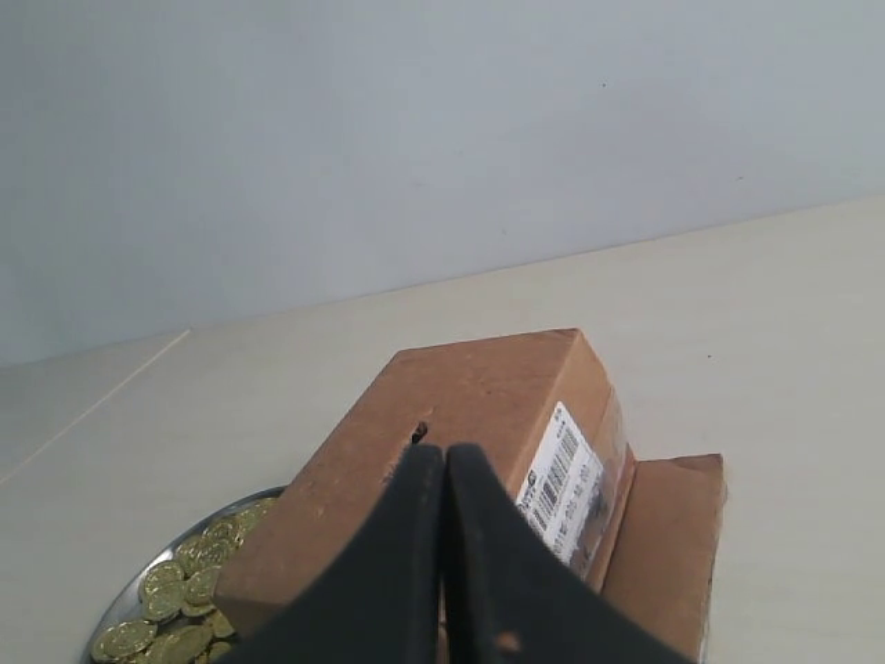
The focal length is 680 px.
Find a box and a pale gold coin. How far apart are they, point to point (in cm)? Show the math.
Box: at (530, 397), depth ~ 34.4 cm
Pale gold coin: at (201, 584), depth ~ 48.9 cm
Offset across the image ~ 26.4 cm
Depth offset = 48.9 - 34.4 = 14.5 cm
Total distance = sqrt(offset across the image**2 + depth offset**2) = sqrt(26.4**2 + 14.5**2) = 30.1 cm
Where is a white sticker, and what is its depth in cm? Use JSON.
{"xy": [557, 494], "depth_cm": 32.1}
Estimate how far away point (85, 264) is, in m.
1.120
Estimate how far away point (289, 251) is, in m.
0.932
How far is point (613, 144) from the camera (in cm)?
67.7
